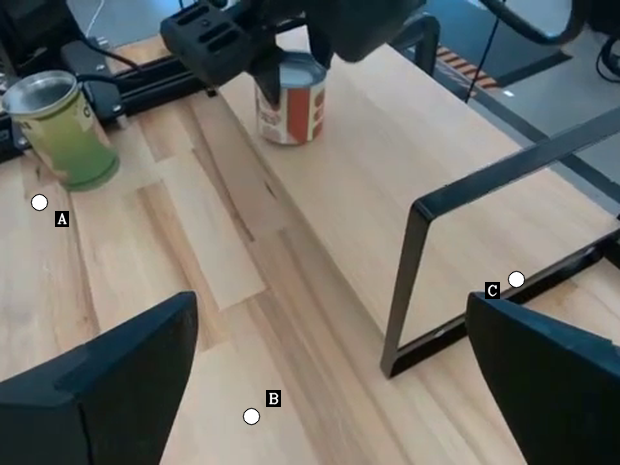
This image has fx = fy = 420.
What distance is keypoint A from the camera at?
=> Approx. 429 mm.
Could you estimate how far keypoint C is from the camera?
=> Approx. 287 mm.
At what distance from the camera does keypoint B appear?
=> Approx. 286 mm.
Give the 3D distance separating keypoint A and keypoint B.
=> Approx. 323 mm.
